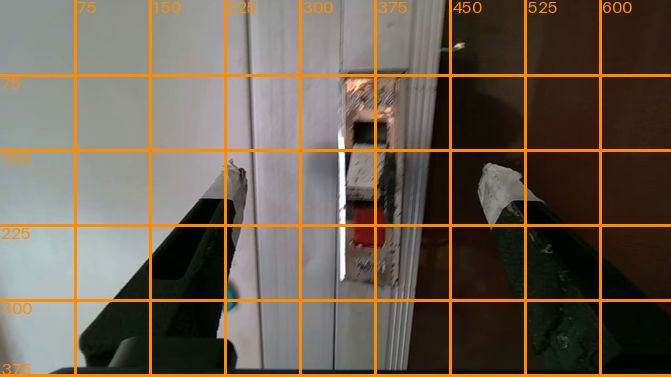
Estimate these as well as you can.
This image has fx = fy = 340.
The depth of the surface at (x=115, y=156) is 42.1 cm.
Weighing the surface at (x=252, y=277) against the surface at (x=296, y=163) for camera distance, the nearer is the surface at (x=296, y=163).
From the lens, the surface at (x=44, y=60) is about 40.3 cm away.
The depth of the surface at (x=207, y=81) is 36.7 cm.
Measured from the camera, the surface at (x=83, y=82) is 40.0 cm away.
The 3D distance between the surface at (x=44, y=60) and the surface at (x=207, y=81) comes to 21.8 cm.
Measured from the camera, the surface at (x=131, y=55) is 37.7 cm away.
